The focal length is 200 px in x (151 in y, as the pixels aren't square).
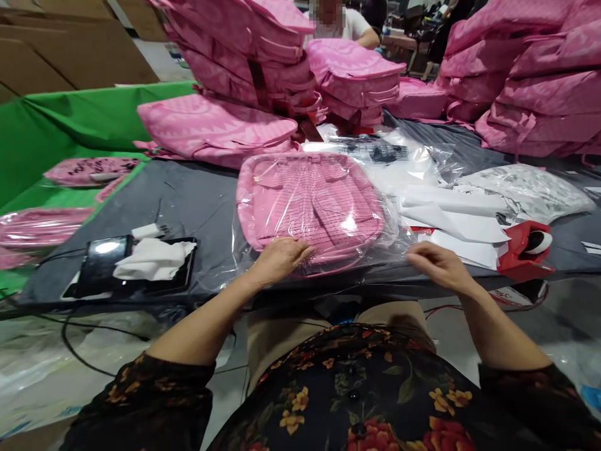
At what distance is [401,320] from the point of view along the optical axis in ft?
1.44

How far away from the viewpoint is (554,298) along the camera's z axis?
3.027ft

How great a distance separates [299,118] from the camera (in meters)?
0.84

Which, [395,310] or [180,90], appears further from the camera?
[180,90]

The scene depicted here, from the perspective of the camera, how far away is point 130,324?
2.288 feet

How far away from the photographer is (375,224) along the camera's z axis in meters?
0.41

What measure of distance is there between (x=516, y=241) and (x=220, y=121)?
41.66 inches

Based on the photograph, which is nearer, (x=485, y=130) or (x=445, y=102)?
(x=485, y=130)

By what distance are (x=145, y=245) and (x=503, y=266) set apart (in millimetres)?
879

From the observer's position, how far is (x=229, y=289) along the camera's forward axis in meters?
0.32

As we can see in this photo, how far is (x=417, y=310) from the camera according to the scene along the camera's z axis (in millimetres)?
465

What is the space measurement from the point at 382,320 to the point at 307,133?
0.94m

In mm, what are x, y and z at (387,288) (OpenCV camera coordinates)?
(217, 214, 457)

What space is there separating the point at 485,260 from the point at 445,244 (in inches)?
4.62

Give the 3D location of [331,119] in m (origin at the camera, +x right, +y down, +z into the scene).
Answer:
(0.151, -0.669, 0.934)

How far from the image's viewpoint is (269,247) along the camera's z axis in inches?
14.39

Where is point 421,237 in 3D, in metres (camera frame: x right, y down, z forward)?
(0.346, 0.048, 0.498)

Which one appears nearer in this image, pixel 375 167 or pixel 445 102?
pixel 375 167

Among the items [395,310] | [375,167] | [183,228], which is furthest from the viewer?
[375,167]

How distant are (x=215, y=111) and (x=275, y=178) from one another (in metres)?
0.47

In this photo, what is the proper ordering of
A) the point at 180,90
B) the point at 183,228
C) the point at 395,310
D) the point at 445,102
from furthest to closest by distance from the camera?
the point at 180,90, the point at 445,102, the point at 183,228, the point at 395,310

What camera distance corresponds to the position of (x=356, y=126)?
34.46 inches

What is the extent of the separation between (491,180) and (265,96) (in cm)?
88.8
